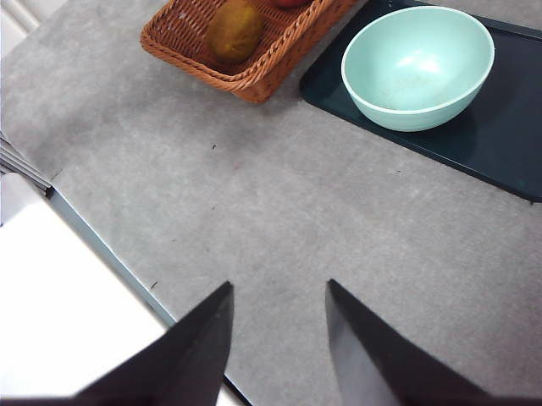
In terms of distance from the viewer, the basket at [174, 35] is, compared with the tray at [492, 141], farther.
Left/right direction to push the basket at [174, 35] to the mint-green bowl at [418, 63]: right.
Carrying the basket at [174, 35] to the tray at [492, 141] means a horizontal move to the right in the frame.
